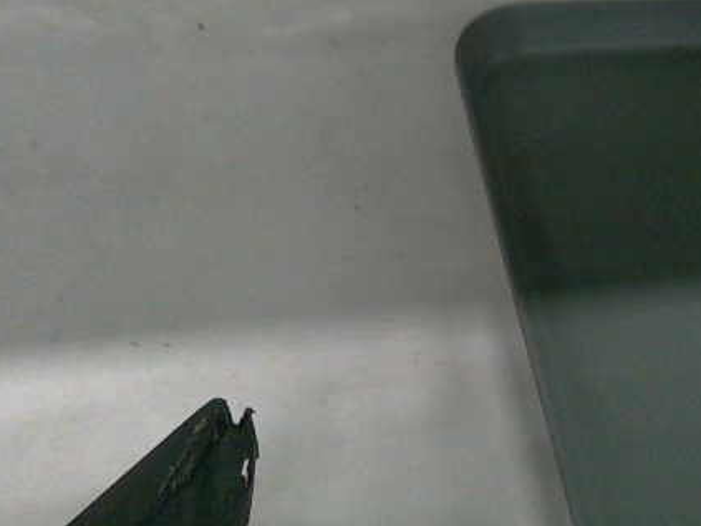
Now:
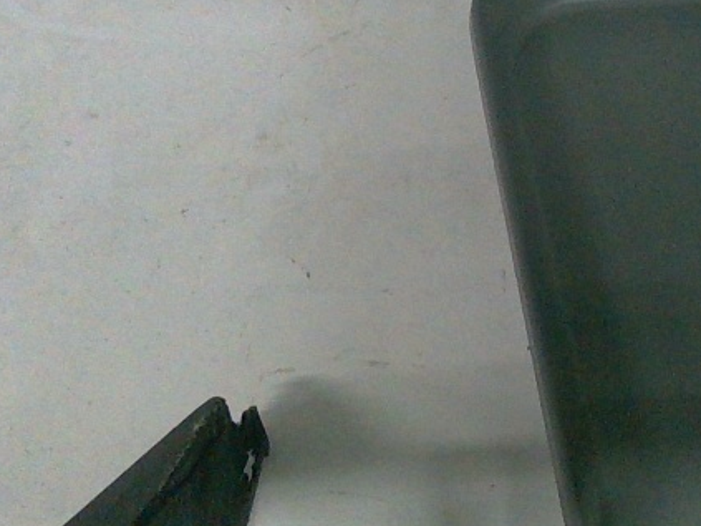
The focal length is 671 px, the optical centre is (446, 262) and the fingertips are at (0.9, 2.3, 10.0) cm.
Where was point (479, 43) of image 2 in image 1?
[462, 75]
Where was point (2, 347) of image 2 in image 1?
[170, 251]
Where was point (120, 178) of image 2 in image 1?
[229, 155]
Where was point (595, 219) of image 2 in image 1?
[536, 179]
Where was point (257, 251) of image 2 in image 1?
[324, 195]
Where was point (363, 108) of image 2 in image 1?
[384, 116]
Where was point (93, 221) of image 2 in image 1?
[215, 179]
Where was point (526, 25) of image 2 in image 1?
[489, 66]
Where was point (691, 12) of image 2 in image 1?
[598, 59]
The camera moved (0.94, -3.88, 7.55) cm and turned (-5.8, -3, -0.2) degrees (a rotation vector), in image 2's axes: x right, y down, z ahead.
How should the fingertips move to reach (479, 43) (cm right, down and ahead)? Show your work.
Same point in image 1: (462, 75)
Lens distortion: small
With the camera's turn undone = (462, 75) rotated by (5.8, 3, 0.2) degrees = (499, -1)
Parallax in y = -1 - 43 = -44 px
Pixels from centre = -1 - 262 = -263 px
Depth = (focal length · move down - pixels from centre · move ahead) / parallax = (671 · (-3.88) - (-263) · 7.55) / (-44) = (-2603.48 - (-1985.65)) / (-44) = -617.83 / (-44) = 14.0 cm
Right of the camera = (x - centre x) · depth / focal length = (479 - 446) · 14.0 / 671 = 0.7 cm
Down from the camera = (y - centre y) · depth / focal length = (43 - 262) · 14.0 / 671 = -4.6 cm
Offset = (right, down, depth) - fingertips = (0.7, -4.6, 14.0) - (0.9, 2.3, 10.0) = (-0.2, -6.9, 4.0) cm
Between the fingers? no
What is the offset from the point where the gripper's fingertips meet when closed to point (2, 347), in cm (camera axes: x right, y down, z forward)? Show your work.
Same point in image 1: (170, 251)
Lens distortion: small
With the camera's turn undone = (170, 251) rotated by (5.8, 3, 0.2) degrees = (209, 183)
Parallax in x = 209 - 2 = 207 px
Pixels from centre = 209 - 446 = -237 px
Depth = (focal length · move right - pixels from centre · move ahead) / parallax = (671 · 0.94 - (-237) · 7.55) / 207 = (630.74 - (-1789.35)) / 207 = 2420.09 / 207 = 11.7 cm
Right of the camera = (x - centre x) · depth / focal length = (2 - 446) · 11.7 / 671 = -7.7 cm
Down from the camera = (y - centre y) · depth / focal length = (347 - 262) · 11.7 / 671 = 1.5 cm
Offset = (right, down, depth) - fingertips = (-7.7, 1.5, 11.7) - (0.9, 2.3, 10.0) = (-8.6, -0.8, 1.7) cm
Between the fingers? no
